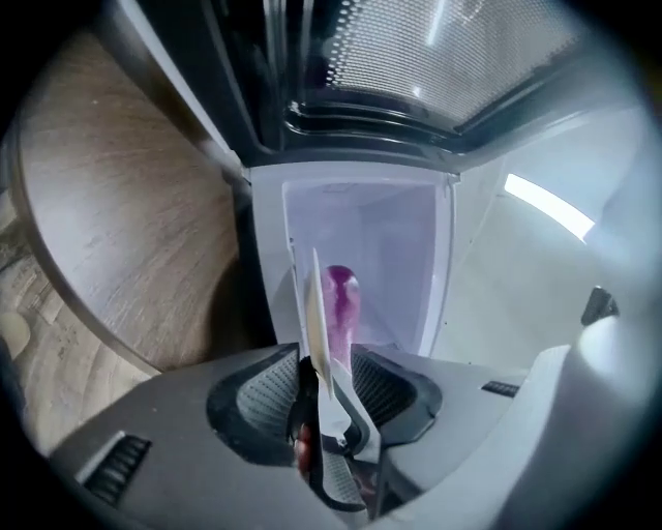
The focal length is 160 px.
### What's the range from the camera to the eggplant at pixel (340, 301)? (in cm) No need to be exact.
roughly 15 cm

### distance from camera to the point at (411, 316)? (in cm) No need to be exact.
roughly 23 cm

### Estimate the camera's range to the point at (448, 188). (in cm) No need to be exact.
roughly 16 cm

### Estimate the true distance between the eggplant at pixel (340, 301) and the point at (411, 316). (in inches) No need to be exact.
roughly 6 in

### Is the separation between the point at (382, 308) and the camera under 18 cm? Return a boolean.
false

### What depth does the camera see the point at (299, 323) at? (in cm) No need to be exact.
roughly 16 cm

